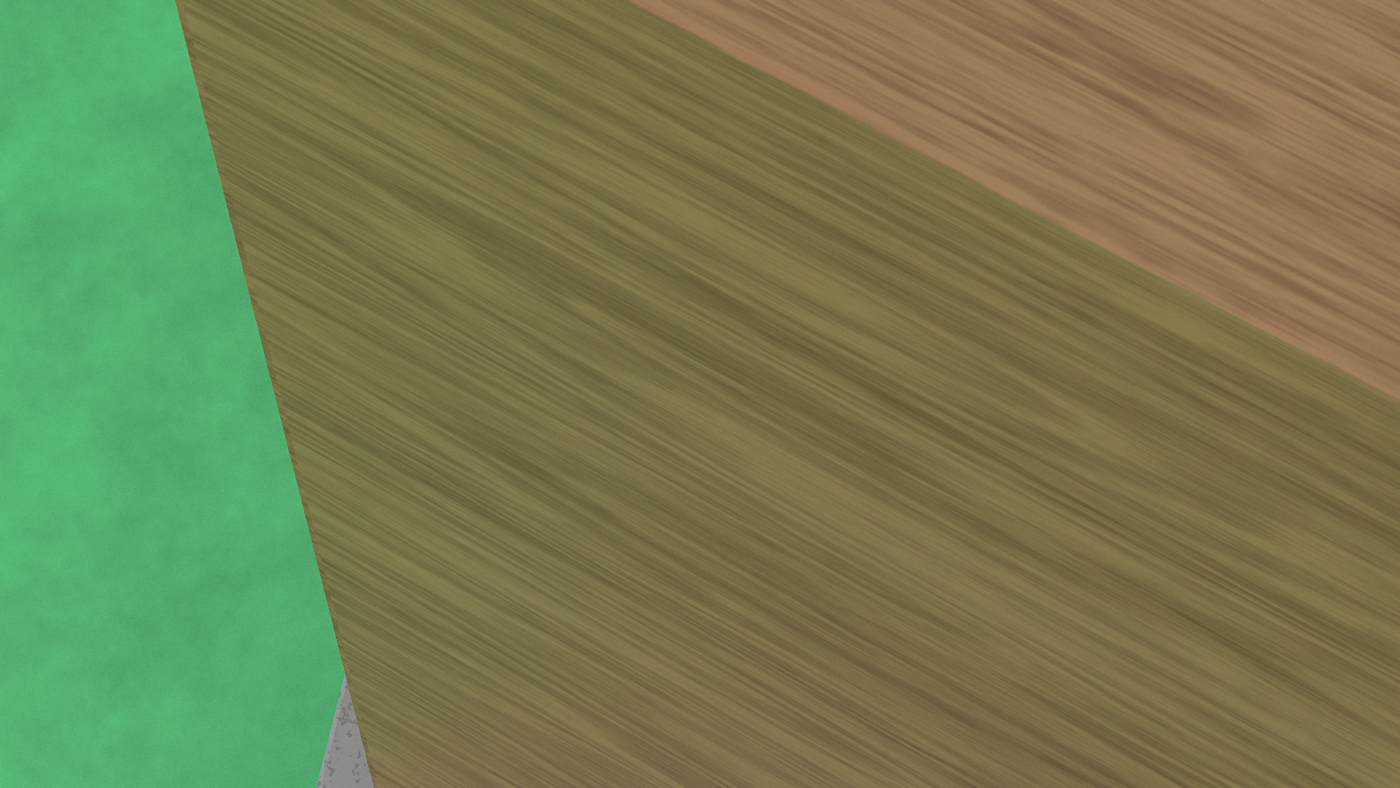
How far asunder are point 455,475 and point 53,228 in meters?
1.231

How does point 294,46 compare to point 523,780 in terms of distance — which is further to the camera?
point 523,780

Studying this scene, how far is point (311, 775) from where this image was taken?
184.3 cm

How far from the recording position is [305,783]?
1.841 meters

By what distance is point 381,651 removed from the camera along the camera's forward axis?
3.223ft

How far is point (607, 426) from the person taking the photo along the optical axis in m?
0.746

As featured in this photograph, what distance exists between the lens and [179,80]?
205.5 centimetres

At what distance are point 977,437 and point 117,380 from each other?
4.501 feet

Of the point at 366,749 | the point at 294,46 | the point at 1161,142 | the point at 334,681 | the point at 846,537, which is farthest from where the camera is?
the point at 334,681

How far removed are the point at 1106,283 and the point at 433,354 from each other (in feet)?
0.787

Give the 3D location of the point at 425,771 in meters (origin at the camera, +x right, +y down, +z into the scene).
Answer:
(-0.089, 0.122, 1.061)

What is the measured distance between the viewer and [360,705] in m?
1.041

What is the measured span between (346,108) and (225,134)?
0.186 ft

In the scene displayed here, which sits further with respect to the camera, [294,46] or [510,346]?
[510,346]

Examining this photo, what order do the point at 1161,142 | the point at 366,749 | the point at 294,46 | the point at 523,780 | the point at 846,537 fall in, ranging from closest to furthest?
the point at 1161,142 → the point at 294,46 → the point at 846,537 → the point at 523,780 → the point at 366,749

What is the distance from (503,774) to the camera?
1015 millimetres

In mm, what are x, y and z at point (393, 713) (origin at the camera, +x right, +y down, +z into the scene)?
(-96, 100, 1028)

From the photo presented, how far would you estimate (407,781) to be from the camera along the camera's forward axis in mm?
1083

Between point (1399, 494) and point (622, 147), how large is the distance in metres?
0.163

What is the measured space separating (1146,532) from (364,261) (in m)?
0.205

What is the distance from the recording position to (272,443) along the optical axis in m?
1.938

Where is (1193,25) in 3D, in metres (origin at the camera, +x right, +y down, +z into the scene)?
(0.088, -0.065, 0.582)
